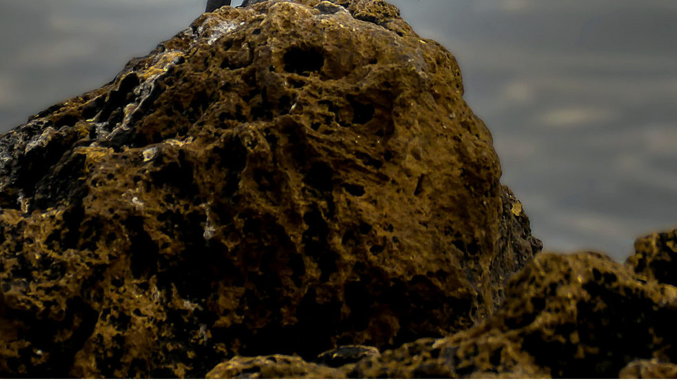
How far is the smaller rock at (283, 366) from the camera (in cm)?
1837.1
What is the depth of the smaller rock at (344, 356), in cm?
1974.9
